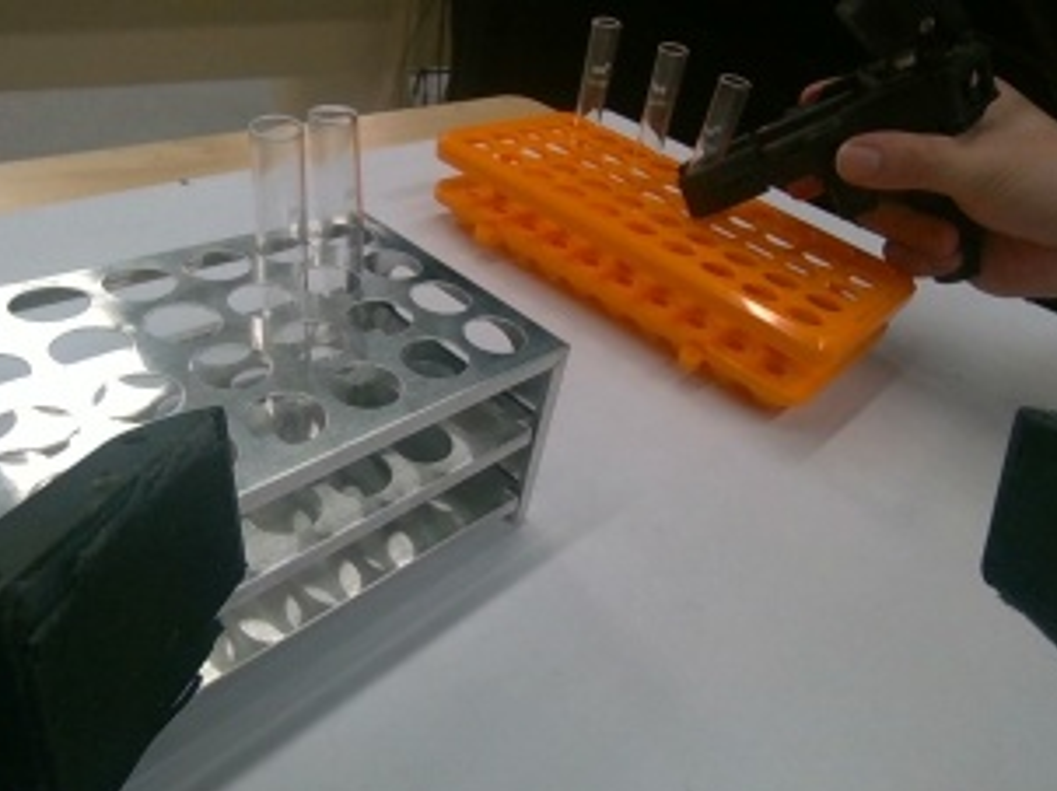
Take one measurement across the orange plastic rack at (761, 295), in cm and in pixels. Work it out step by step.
Actual size: about 24.0 cm
Edge pixels: (439, 149), (862, 352)
Apparent size = sqrt((862 - 439)^2 + (352 - 149)^2) = 469 px
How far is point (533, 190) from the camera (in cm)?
38.5
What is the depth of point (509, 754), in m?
0.204
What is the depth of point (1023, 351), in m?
0.455
